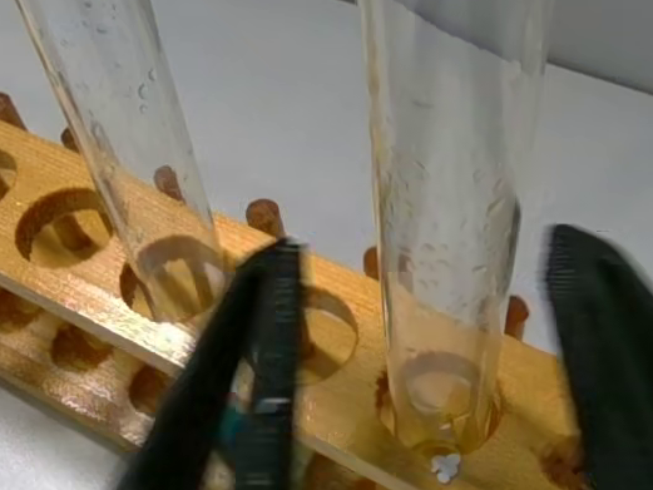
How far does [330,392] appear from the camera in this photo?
146 millimetres

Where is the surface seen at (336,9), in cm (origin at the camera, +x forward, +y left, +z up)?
(36.7, -0.5, 10.4)

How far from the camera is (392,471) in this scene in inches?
5.35

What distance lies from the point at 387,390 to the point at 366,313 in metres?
0.016

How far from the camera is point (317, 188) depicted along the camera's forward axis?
0.977ft

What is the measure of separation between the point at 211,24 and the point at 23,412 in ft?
0.638

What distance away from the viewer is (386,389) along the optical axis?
0.485 feet

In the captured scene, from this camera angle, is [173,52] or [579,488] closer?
[579,488]

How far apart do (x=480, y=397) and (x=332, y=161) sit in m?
0.185

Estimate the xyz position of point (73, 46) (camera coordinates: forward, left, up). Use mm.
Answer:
(116, 35, 27)

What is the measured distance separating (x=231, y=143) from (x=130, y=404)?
4.77 inches

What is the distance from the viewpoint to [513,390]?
0.142 metres

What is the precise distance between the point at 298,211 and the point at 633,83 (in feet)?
0.466

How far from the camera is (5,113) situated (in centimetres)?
22.6

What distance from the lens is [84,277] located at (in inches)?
6.61

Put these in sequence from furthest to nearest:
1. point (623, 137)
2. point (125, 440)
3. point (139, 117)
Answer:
point (623, 137) > point (125, 440) > point (139, 117)

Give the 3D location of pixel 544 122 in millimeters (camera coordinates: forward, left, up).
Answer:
(309, -83, 46)

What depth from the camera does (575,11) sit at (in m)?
0.311

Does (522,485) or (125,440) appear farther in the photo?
(125,440)

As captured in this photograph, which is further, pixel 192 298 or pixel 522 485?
pixel 192 298

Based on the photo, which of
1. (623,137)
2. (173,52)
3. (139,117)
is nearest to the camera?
(139,117)

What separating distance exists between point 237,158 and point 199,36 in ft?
0.262

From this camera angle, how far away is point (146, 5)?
120 millimetres
